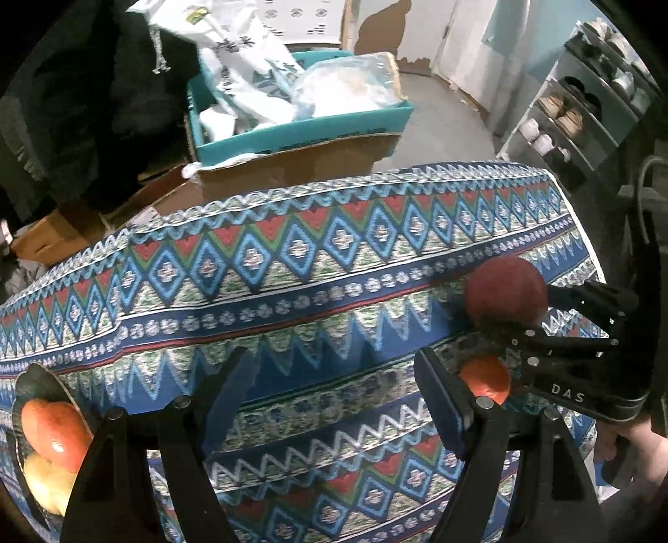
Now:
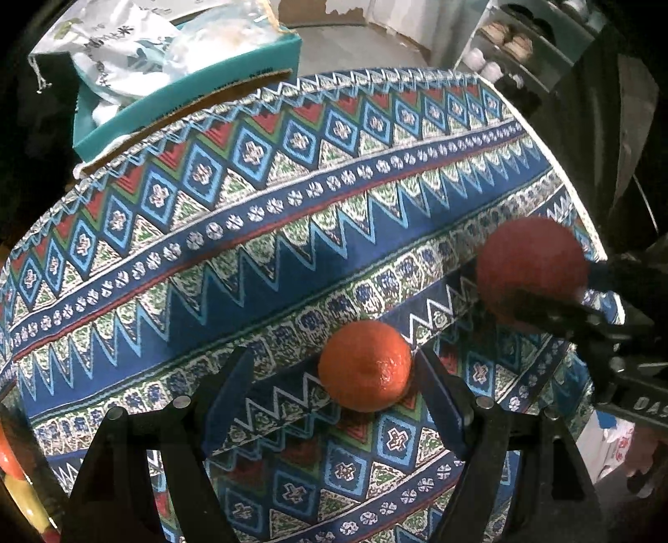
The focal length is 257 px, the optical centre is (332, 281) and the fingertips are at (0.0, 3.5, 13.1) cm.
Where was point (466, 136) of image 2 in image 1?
[535, 229]
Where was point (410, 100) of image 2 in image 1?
[504, 196]
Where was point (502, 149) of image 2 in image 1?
[557, 240]
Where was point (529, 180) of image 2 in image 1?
[572, 266]
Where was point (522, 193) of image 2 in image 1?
[566, 276]
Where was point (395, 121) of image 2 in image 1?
[495, 214]
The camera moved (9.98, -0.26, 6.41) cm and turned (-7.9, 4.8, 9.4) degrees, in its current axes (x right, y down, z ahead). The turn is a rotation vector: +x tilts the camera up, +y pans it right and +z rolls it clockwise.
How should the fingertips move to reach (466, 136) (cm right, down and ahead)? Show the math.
Match in image 1: (535, 229)
Lens distortion: too large to triangulate
Estimated depth ≈ 20.2 cm
Right of the camera ≈ 13.5 cm
Down from the camera ≈ -14.6 cm
Offset = (right, down, depth) - fingertips = (13.5, -14.6, 20.2) - (0.0, 3.5, 13.1) = (13.5, -18.1, 7.1) cm
Between the fingers? no
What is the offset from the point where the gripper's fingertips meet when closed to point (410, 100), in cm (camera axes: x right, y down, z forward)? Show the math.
Match in image 1: (504, 196)
Lens distortion: too large to triangulate
Estimated depth ≈ 19.2 cm
Right of the camera ≈ 7.5 cm
Down from the camera ≈ -17.3 cm
Offset = (right, down, depth) - fingertips = (7.5, -17.3, 19.2) - (0.0, 3.5, 13.1) = (7.5, -20.8, 6.1) cm
Between the fingers? no
